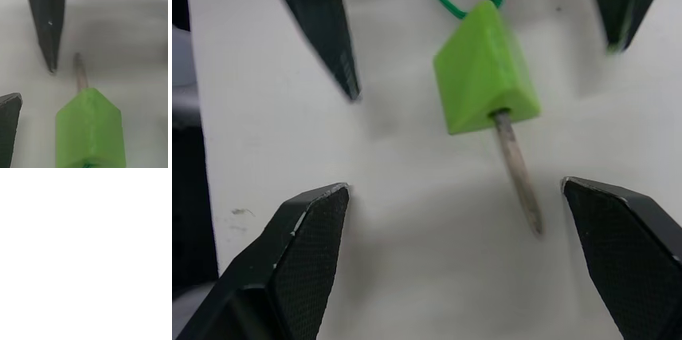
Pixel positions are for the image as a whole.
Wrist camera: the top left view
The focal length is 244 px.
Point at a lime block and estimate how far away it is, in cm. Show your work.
Pixel: (89, 131)
Opposite edges: (88, 87), (90, 163)
Size in the image = √((90 - 88)² + (163 - 87)²) = 76 px
Actual size ≈ 2.9 cm
Distance = focal length · actual size / size in the image = 244 · 2.9 / 76 = 9.3 cm
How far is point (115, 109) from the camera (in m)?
0.109
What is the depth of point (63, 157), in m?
0.102
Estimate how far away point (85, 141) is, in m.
0.090
